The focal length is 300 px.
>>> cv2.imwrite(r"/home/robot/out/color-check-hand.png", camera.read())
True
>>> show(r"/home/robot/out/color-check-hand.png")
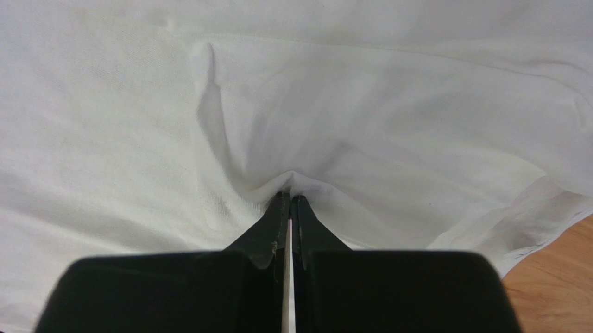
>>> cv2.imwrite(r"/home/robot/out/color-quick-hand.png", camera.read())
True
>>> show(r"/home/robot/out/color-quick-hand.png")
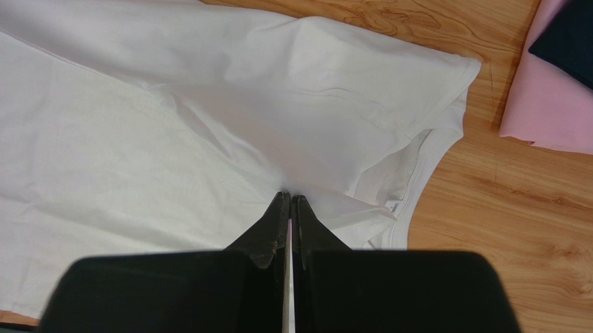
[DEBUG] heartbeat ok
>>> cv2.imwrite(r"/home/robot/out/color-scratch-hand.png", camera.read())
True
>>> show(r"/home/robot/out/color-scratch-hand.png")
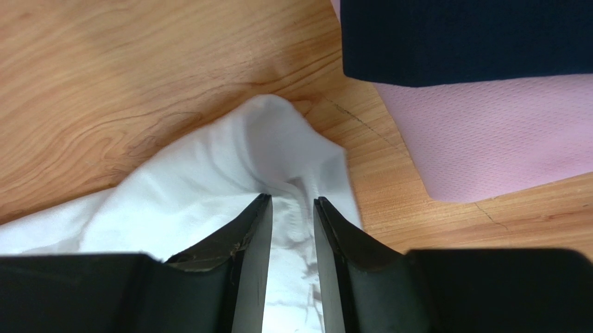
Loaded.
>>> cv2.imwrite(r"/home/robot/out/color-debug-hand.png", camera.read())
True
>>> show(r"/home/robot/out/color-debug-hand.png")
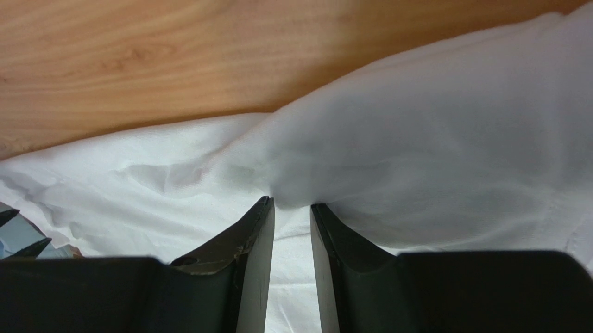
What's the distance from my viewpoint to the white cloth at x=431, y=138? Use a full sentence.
The distance between the lens and the white cloth at x=431, y=138 is 3.6 inches.
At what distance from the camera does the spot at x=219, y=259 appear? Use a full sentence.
From the lens, the spot at x=219, y=259 is about 2.8 inches away.
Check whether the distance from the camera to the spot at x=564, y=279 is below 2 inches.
yes
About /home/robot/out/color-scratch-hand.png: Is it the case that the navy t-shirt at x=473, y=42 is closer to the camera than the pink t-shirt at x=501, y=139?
yes
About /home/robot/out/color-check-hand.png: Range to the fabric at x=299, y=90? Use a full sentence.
The fabric at x=299, y=90 has a depth from the camera of 4.9 inches.
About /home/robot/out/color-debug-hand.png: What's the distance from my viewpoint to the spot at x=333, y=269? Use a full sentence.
Looking through the camera, the spot at x=333, y=269 is about 2.6 inches away.
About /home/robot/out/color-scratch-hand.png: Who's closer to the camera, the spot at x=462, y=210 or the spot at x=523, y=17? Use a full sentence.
The nearer to the camera, of the spot at x=462, y=210 and the spot at x=523, y=17, is the spot at x=523, y=17.
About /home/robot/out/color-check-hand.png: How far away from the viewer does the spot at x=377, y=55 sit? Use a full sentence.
The spot at x=377, y=55 has a depth from the camera of 4.7 inches.
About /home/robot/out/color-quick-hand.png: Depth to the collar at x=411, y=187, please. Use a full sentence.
The photo places the collar at x=411, y=187 at a depth of 11.0 inches.
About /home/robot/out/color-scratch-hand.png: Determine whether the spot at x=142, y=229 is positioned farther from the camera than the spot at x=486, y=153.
yes
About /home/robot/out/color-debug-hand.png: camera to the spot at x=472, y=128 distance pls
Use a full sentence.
The distance from the camera to the spot at x=472, y=128 comes out to 3.4 inches.
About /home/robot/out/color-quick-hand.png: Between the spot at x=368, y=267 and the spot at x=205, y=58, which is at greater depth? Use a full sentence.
Of the spot at x=368, y=267 and the spot at x=205, y=58, the more distant from the viewpoint is the spot at x=205, y=58.
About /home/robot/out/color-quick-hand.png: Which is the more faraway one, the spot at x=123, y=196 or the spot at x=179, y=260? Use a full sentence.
Given the spot at x=123, y=196 and the spot at x=179, y=260, the farther one from the lens is the spot at x=123, y=196.
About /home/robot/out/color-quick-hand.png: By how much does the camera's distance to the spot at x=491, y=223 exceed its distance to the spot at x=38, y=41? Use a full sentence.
The range offset of the spot at x=491, y=223 beyond the spot at x=38, y=41 is 3.3 inches.
